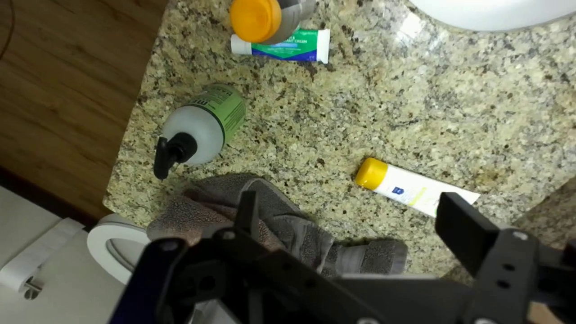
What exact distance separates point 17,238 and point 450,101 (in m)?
1.82

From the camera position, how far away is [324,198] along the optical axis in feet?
1.64

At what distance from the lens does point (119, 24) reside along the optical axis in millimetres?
1360

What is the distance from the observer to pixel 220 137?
1.181 feet

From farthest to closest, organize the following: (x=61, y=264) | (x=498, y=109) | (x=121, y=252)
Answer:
(x=61, y=264) → (x=121, y=252) → (x=498, y=109)

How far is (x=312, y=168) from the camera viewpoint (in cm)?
48.0

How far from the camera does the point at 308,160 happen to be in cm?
47.5

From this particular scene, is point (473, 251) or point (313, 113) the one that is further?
point (313, 113)

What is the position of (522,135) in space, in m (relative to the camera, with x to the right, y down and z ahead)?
(0.288, -0.035, 0.406)

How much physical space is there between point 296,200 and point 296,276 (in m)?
0.43

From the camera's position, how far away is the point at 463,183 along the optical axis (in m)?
0.45

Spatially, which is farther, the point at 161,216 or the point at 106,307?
the point at 106,307

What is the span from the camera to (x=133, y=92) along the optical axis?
1501mm

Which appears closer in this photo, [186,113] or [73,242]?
[186,113]

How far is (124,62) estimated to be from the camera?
1.44 m

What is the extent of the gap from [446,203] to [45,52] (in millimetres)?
1835

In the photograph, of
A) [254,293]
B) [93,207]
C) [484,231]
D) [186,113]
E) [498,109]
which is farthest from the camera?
[93,207]

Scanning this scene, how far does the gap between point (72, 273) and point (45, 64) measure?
0.95 metres

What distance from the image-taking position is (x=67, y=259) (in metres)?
1.48

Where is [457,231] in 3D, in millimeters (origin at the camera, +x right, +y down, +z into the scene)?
(72, 29, 141)

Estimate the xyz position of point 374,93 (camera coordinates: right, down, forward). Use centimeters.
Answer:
(10.8, -8.8, 41.5)

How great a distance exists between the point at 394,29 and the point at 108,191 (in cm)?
52.0

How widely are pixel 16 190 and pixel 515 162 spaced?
7.268 feet
